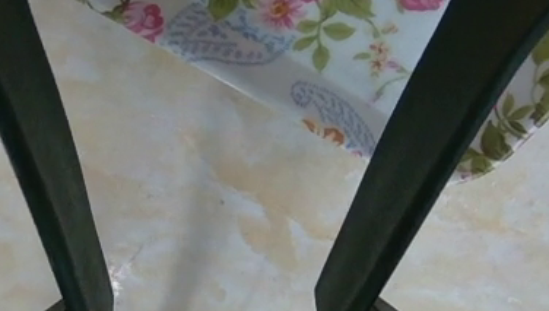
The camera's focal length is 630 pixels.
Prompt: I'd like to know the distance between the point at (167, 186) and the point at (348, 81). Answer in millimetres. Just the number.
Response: 66

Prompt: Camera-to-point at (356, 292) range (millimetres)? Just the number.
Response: 114

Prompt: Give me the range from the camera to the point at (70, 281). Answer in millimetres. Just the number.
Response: 105

